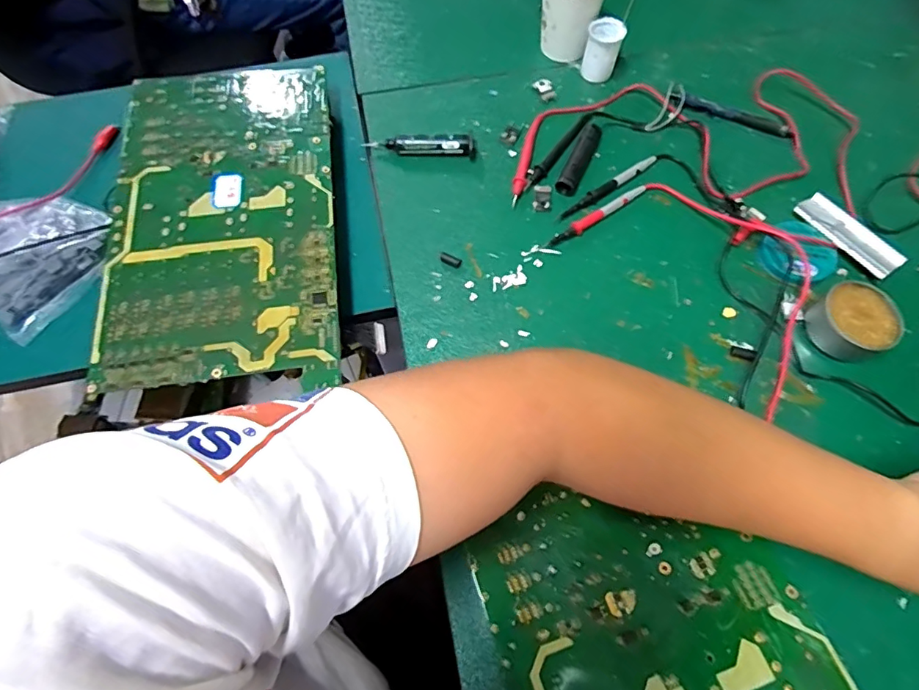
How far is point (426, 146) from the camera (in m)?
0.51
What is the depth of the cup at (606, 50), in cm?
55.1
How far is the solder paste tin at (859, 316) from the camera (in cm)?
43.1
